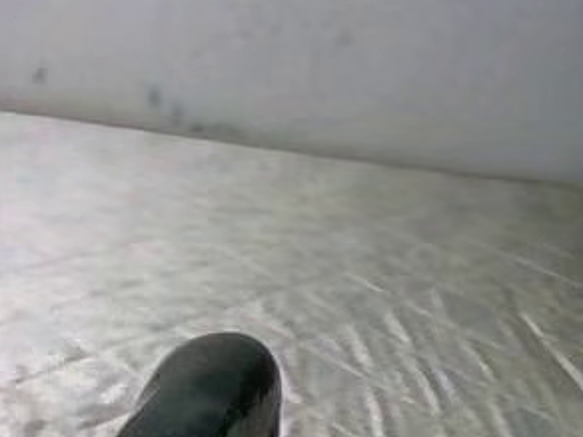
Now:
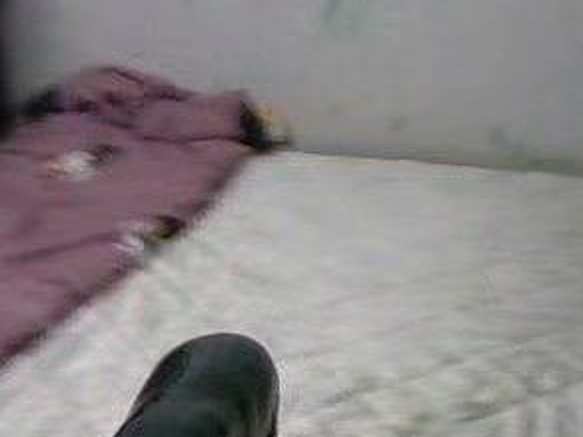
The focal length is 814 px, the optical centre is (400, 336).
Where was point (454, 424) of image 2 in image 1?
[74, 429]
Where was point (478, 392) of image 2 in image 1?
[106, 390]
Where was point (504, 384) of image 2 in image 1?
[133, 380]
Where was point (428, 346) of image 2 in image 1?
[53, 338]
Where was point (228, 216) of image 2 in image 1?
out of view
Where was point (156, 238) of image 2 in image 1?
out of view
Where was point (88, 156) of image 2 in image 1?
out of view
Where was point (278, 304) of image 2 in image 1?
out of view
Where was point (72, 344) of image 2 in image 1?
out of view
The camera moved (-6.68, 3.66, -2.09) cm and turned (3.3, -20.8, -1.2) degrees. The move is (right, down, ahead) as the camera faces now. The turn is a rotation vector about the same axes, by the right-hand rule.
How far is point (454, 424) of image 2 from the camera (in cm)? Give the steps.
Match in image 1: (74, 429)
Lens distortion: small
Corrected for the turn = (74, 429) rotated by (-3.3, 20.8, 1.2) degrees = (382, 465)
Shift in x = 382 - 454 = -72 px
Pixels from centre = 382 - 400 = -18 px
Depth = (focal length · move right - pixels from centre · move ahead) / shift = (814 · (-6.68) - (-18) · (-2.09)) / (-72) = (-5437.52 - 37.62) / (-72) = -5475.14 / (-72) = 76.0 cm
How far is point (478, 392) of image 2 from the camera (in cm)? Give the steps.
Match in image 1: (106, 390)
Lens distortion: small
Corrected for the turn = (106, 390) rotated by (-3.3, 20.8, 1.2) degrees = (411, 430)
Shift in x = 411 - 478 = -67 px
Pixels from centre = 411 - 400 = 11 px
Depth = (focal length · move right - pixels from centre · move ahead) / shift = (814 · (-6.68) - 11 · (-2.09)) / (-67) = (-5437.52 - (-22.99)) / (-67) = -5414.53 / (-67) = 80.8 cm
